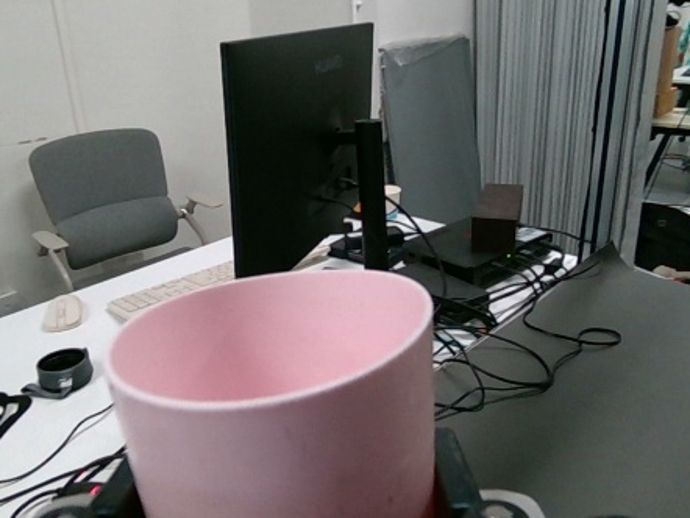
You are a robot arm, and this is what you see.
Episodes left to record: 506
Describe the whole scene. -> A pink container fills the foreground, in front of a white desk with a monitor, a keyboard, a mouse and a tangle of black cables. A grey office chair stands behind the desk on the left. Grey striped curtains hang at the back right.
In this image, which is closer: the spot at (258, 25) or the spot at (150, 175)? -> The spot at (150, 175)
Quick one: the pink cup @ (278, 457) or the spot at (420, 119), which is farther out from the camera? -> The spot at (420, 119)
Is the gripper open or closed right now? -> The gripper is open, with its jaws apart around the sides of an object.
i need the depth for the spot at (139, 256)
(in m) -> 2.24 metres
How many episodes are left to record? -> There are 506 episodes left to record.
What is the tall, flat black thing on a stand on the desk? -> A computer monitor
